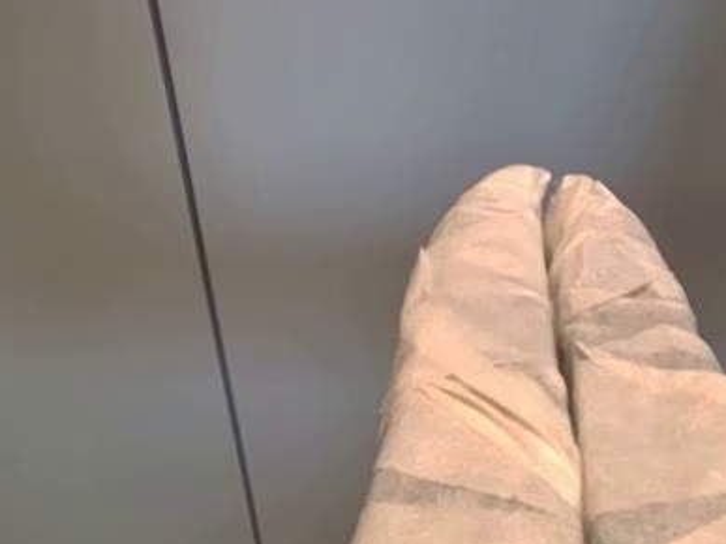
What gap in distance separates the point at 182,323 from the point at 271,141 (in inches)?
5.80

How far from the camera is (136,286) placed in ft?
2.331

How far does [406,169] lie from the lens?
2.161 feet

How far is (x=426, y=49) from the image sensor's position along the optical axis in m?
0.606

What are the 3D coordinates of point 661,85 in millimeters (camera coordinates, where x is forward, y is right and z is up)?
(625, 152, 96)

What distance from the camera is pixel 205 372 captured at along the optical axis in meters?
0.767

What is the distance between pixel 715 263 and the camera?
71.9cm

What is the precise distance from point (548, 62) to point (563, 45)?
1.2 centimetres

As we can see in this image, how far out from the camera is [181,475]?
838mm

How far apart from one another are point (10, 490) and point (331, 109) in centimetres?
38.0

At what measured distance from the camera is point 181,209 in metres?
0.671

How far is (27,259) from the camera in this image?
69.1 cm

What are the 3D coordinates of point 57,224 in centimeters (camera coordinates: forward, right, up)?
(67.4, -16.5, 2.7)

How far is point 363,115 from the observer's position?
2.076 ft

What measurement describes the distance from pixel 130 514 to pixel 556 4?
0.479m

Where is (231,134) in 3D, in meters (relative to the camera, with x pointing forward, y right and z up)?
(0.637, -0.068, 0.071)
